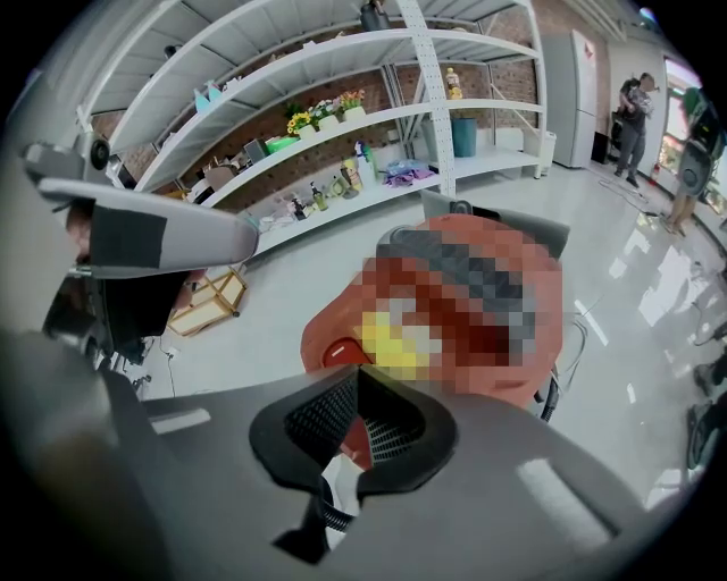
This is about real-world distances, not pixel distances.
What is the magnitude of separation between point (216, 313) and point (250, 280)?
32.7 cm

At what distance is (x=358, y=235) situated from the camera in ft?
3.259

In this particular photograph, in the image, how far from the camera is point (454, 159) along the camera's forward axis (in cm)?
97.0

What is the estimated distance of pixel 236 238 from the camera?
7.3 cm

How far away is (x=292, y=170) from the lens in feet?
3.854

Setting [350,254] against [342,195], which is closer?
[350,254]

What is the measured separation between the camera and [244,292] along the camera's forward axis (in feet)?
3.322

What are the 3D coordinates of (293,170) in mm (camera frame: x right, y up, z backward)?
(-558, 952, -1176)

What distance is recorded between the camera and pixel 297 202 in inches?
36.25

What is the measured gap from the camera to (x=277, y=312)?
797 millimetres

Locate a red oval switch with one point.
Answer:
(344, 352)

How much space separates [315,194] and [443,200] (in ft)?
2.763

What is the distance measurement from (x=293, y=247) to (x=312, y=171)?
0.667 m

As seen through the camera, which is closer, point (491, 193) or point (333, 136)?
point (333, 136)

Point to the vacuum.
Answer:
(454,339)

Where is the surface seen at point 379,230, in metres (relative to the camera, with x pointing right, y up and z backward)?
(0.099, 0.330, -0.956)

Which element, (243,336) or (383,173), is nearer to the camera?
(243,336)

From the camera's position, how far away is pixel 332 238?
1056 millimetres

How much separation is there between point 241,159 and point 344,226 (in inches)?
31.68
